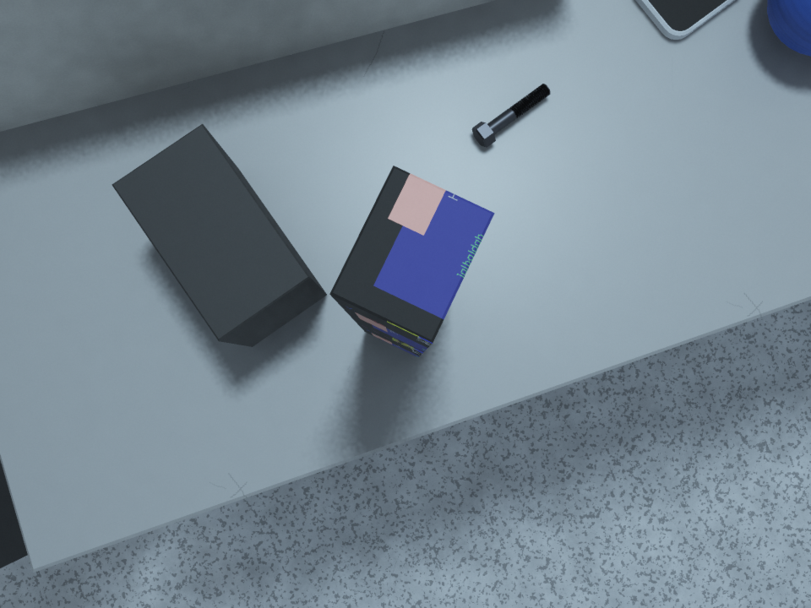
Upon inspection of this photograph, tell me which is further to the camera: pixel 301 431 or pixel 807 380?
pixel 807 380

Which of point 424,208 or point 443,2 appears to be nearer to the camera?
point 424,208

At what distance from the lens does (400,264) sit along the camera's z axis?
0.21 meters

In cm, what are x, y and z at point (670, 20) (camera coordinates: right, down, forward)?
(15.5, -16.6, 41.8)

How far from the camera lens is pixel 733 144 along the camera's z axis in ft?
1.38

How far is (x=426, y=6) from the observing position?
412mm

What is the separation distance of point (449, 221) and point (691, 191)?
0.26m

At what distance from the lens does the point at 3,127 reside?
41.6cm

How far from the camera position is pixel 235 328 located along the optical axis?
0.33 meters

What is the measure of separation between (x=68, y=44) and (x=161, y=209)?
99mm

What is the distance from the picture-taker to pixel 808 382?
1272mm

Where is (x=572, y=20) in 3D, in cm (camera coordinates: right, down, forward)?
(10.0, -17.0, 42.7)

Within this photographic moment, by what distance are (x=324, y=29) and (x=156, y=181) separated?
0.14 meters

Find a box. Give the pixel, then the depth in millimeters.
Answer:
(219,240), 336 millimeters

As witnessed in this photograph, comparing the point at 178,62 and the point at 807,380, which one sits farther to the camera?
the point at 807,380

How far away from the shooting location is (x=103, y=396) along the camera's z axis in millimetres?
405

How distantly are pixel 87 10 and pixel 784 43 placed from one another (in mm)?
373

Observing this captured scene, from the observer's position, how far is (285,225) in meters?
0.41
